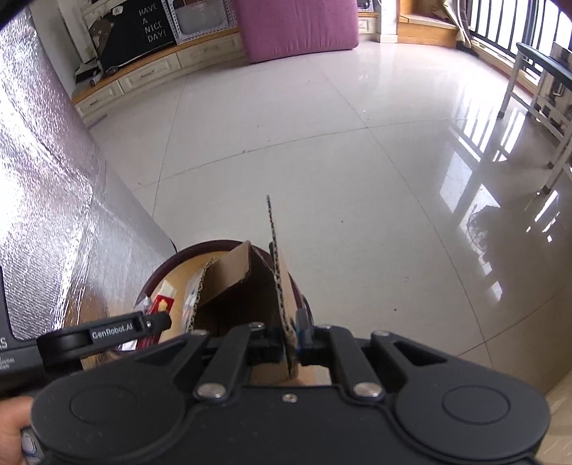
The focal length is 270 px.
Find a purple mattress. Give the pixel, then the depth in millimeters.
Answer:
(292, 25), 1169 millimeters

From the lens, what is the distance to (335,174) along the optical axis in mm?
773

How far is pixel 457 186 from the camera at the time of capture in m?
0.70

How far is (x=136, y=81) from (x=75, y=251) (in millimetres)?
1853

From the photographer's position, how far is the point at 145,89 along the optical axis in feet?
4.83

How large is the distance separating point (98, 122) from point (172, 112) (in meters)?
0.83

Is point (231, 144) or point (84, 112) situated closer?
point (231, 144)

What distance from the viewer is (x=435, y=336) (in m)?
0.51

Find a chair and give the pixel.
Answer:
(536, 89)

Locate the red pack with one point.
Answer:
(161,304)

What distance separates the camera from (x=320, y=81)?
112.9cm

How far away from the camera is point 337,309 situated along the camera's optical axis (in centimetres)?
57.1

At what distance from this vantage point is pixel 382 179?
74.5 centimetres

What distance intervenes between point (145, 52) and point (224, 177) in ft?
4.84

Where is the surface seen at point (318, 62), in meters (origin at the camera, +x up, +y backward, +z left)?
(1.094, -1.280, -0.152)

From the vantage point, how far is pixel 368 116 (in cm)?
92.6

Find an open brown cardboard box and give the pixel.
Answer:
[232,285]

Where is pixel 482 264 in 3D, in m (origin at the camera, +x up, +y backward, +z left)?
(-0.042, -0.568, -0.499)

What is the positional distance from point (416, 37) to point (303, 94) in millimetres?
1364

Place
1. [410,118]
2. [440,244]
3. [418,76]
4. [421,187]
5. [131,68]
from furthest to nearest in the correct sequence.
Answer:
[131,68]
[418,76]
[410,118]
[421,187]
[440,244]

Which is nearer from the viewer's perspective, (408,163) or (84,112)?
(408,163)
